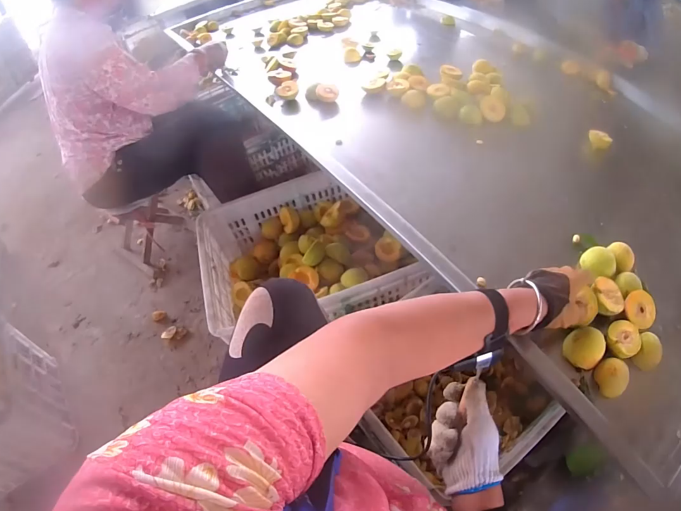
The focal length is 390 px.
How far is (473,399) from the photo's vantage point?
431 mm

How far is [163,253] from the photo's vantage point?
3.764 feet

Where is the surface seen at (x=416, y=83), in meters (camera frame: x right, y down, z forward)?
(0.199, -0.442, 0.921)

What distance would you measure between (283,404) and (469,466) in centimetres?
28.3

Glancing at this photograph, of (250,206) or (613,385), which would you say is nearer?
(613,385)

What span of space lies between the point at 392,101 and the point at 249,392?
849 millimetres

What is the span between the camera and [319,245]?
32.48 inches

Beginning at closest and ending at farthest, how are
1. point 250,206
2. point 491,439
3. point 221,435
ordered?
point 221,435 → point 491,439 → point 250,206

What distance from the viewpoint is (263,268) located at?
98.5cm

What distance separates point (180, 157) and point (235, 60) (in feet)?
1.555

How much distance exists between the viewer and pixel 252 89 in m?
1.060

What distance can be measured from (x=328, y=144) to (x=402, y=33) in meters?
0.765

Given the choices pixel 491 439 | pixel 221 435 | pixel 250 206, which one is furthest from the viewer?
pixel 250 206

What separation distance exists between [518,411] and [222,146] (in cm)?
97.7

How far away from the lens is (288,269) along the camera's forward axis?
841 millimetres

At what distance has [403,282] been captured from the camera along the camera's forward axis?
77.9cm

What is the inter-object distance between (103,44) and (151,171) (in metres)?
0.355

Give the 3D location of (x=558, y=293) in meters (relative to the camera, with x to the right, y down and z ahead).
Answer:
(0.267, 0.047, 0.421)

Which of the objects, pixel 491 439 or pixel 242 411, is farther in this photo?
pixel 491 439

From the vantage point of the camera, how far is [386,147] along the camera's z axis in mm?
801

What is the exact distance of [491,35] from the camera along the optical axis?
1.273 m

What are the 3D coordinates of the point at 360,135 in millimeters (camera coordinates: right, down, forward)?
(47, -269, 842)
